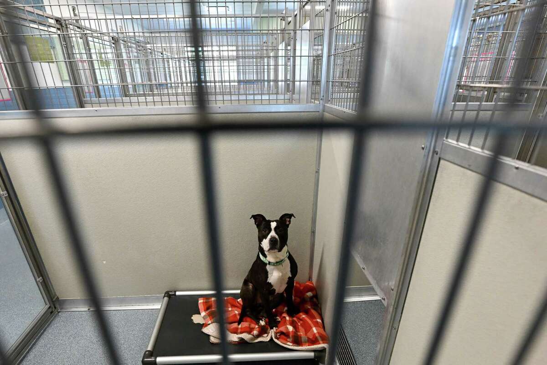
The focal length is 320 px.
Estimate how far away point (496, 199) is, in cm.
78.8
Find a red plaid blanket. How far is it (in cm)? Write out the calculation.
Pixel: (286, 328)
Opposite edges: (203, 320), (322, 324)
Size in pixels = √((322 - 203)² + (324 - 320)²) = 119 px
Actual size ≈ 66.9 cm
Distance from the camera = focal length · actual size / size in pixels = 320 · 66.9 / 119 = 179.9 cm
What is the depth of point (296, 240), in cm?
206.3
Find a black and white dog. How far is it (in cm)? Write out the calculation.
Pixel: (270, 272)
Opposite edges: (263, 323), (281, 216)
Size in pixels = √((281 - 263)² + (323 - 216)²) = 109 px
Actual size ≈ 60.5 cm
Distance from the camera = focal length · actual size / size in pixels = 320 · 60.5 / 109 = 177.6 cm
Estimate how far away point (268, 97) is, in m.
1.811
